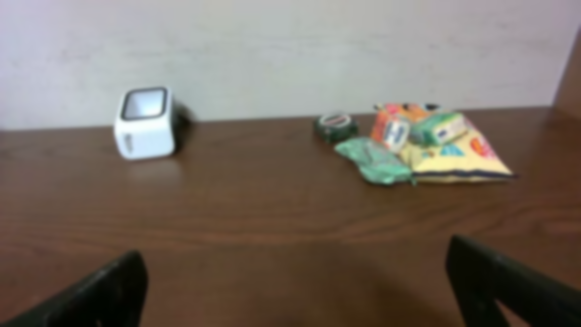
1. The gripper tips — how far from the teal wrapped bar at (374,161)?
0.328 m
